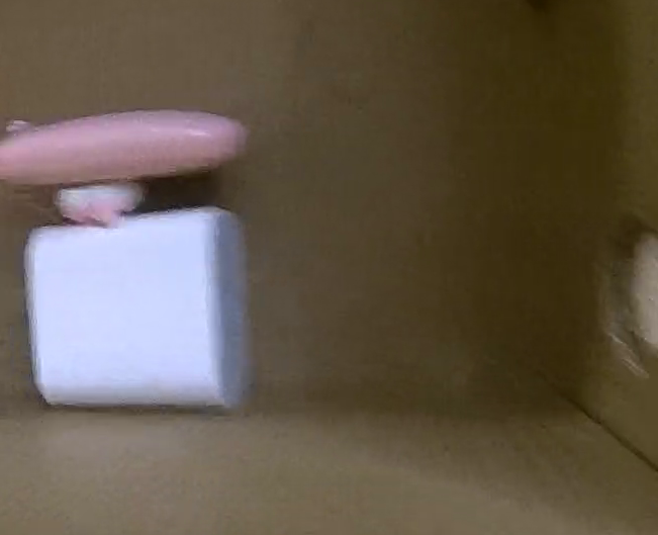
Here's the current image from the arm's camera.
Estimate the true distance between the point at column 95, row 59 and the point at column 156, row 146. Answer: roughly 52 mm
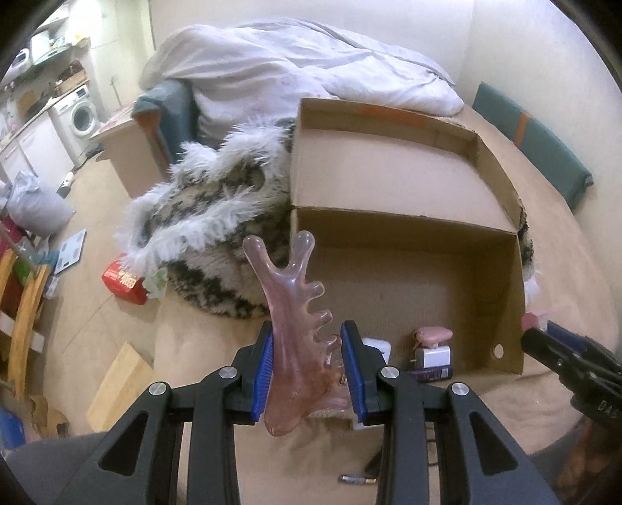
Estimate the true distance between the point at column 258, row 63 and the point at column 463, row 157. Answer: roughly 413 mm
